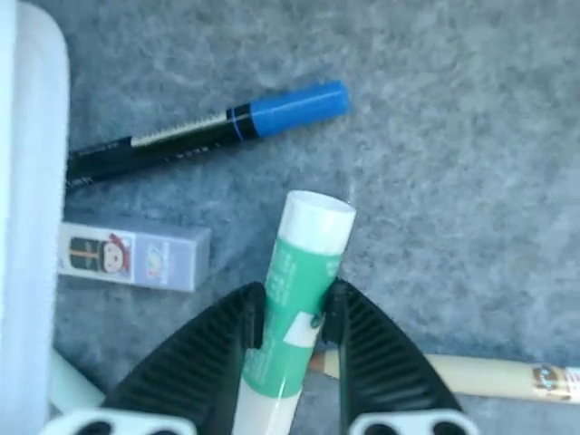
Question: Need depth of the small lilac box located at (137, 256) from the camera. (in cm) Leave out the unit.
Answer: 12.1

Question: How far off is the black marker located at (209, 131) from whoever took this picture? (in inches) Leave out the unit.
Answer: 4.6

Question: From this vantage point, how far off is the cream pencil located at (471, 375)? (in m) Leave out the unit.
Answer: 0.129

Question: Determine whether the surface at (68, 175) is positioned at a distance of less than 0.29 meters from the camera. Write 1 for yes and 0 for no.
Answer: 1

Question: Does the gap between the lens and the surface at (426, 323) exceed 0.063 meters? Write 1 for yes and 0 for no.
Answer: 1

